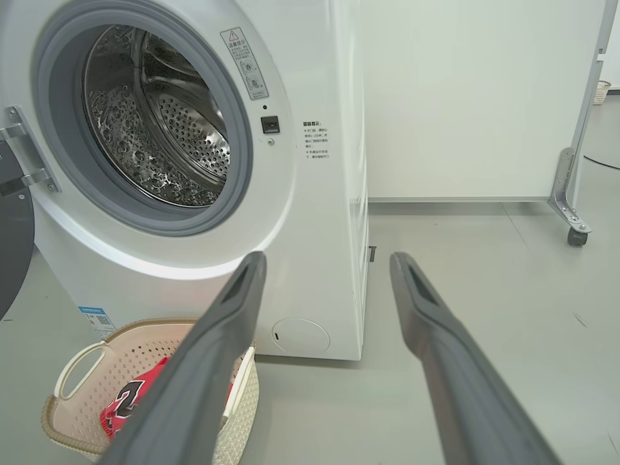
The distance between the camera and the red clothes at column 124, row 400 comes out to 43.2 centimetres.
Straight-line distance, the red clothes at column 124, row 400 to the washing machine at column 316, row 213: 38.1 centimetres.
The camera sees the washing machine at column 316, row 213 at a depth of 44.1 centimetres.
The depth of pixel column 234, row 62 is 39.3 centimetres.
Comparing how far pixel column 549, row 88 and pixel column 75, row 369 are from the camera, the farther is pixel column 549, row 88.
Taking pixel column 538, row 346 as the reference, pixel column 468, row 256 is farther away by 28.1 centimetres.
distance from pixel column 491, row 227 to pixel column 234, row 62 is roughly 89.2 centimetres
